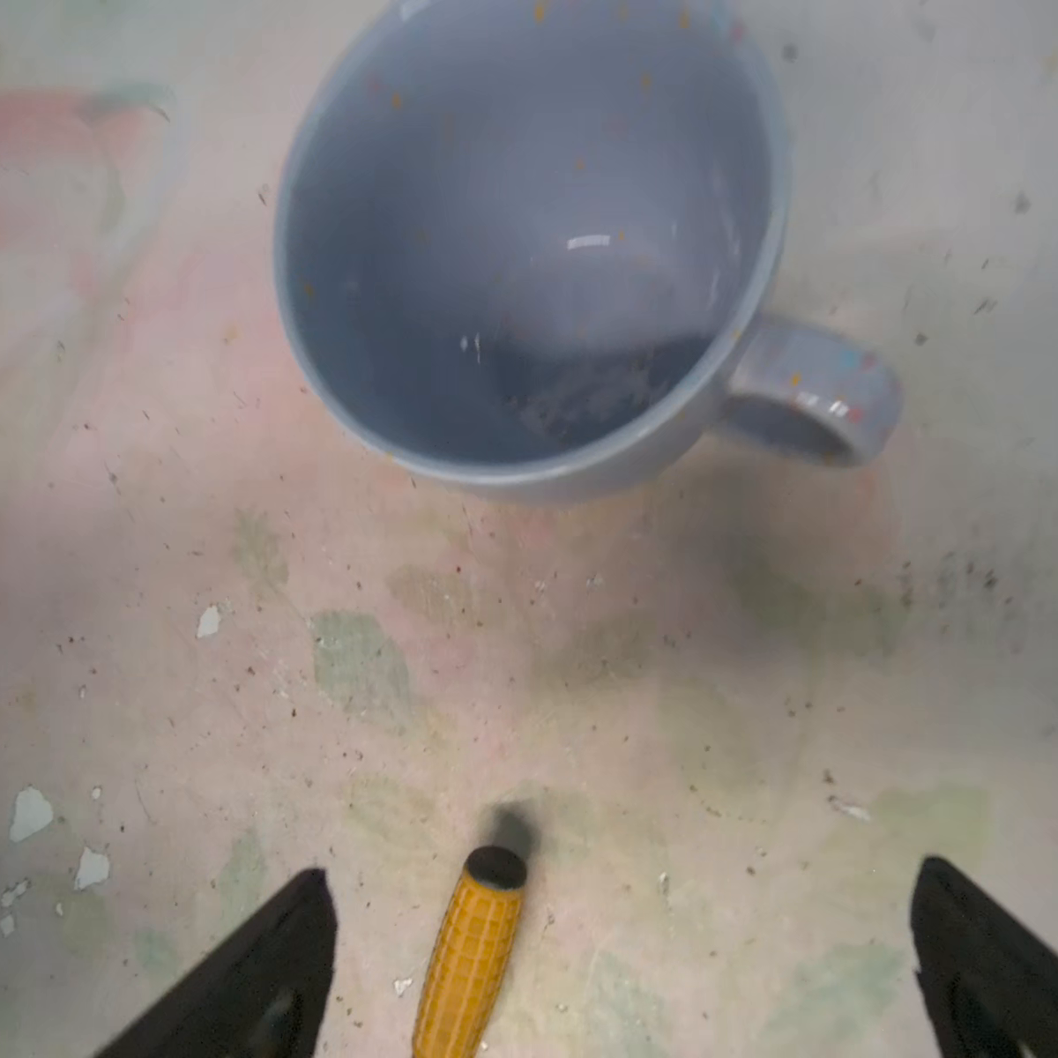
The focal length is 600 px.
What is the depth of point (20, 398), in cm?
25.5
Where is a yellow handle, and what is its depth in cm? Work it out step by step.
Position in the image: (480, 927)
Opposite edges: (435, 945), (505, 967)
Size in pixels = sqrt((505 - 435)^2 + (967 - 945)^2) = 73 px
Physical size: about 2.1 cm
Distance from the camera = focal length * physical size / size in pixels = 600 * 2.1 / 73 = 17.3 cm
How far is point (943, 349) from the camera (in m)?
0.179
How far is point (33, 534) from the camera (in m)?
0.245
